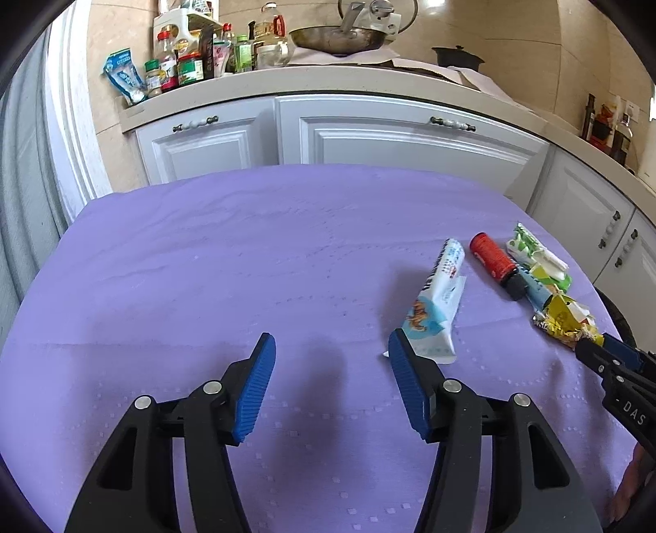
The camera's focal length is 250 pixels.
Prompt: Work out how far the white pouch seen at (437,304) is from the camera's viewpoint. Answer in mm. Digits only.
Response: 139

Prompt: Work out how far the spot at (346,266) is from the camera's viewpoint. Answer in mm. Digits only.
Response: 203

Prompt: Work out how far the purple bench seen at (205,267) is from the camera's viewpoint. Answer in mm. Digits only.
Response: 200

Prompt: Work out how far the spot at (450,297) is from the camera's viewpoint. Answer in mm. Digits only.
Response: 162

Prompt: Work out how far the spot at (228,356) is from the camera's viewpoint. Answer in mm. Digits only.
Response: 143

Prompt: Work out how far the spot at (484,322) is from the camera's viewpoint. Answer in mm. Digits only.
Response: 162

